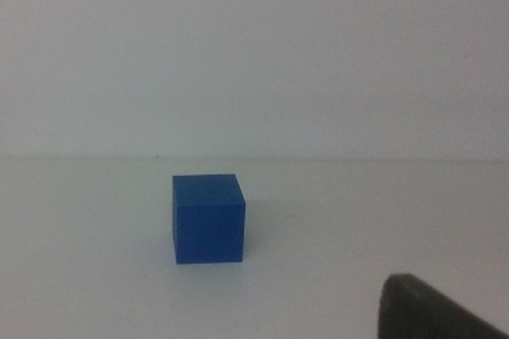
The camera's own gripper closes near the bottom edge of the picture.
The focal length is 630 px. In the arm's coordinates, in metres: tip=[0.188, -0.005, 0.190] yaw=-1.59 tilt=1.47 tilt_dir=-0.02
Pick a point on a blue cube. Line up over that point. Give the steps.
Blue cube: pixel (208, 216)
Spot straight below the gripper: below the picture
Offset right in the picture ≈ 0.030 m
Offset up in the picture ≈ 0.288 m
Picture right, in the arm's axes = (cos(yaw), sin(yaw)) = (cos(-1.59), sin(-1.59)) = (-0.019, -1.000)
Picture up, in the arm's axes = (-sin(yaw), cos(yaw)) = (1.000, -0.019)
Move = offset right · picture right + offset up · picture up = 0.030 · (-0.019, -1.000) + 0.288 · (1.000, -0.019) = (0.287, -0.035) m
Goal = tip + move = (0.188, -0.005) + (0.287, -0.035) = (0.475, -0.040) m
Distance to move = √(0.287² + (-0.035)²) = 0.289 m
Lined up before moving (within 0.02 m)? 0.289 ≥ 0.02, so no
